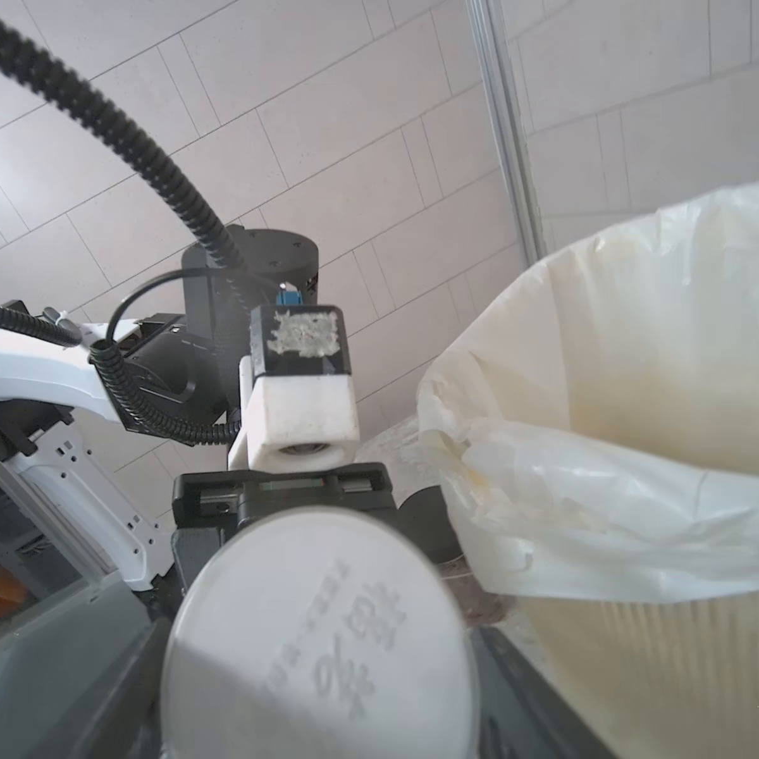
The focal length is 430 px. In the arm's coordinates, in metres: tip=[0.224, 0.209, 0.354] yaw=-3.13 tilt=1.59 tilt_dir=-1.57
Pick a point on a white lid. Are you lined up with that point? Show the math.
White lid: at (315, 630)
Going straight down, the gripper lands at: (320, 645)
Gap right in the picture ≈ 0.005 m
Gap up in the picture ≈ -0.008 m (measured parallel to the ground, though from here the point appears above the landing spot)
Picture right, in the arm's axes = (cos(yaw), sin(yaw)) = (cos(-3.13), sin(-3.13)) = (-1.000, -0.012)
Picture up, in the arm's axes = (-sin(yaw), cos(yaw)) = (0.012, -1.000)
Move = gap right · picture right + gap up · picture up = 0.005 · (-1.000, -0.012) + (-0.008) · (0.012, -1.000) = (-0.005, 0.008) m
Target = tip + move = (0.224, 0.209) + (-0.005, 0.008) = (0.219, 0.217) m
Length of the move = √((-0.005)² + 0.008²) = 0.009 m
Lined up (within 0.02 m)? 0.009 < 0.02, so yes
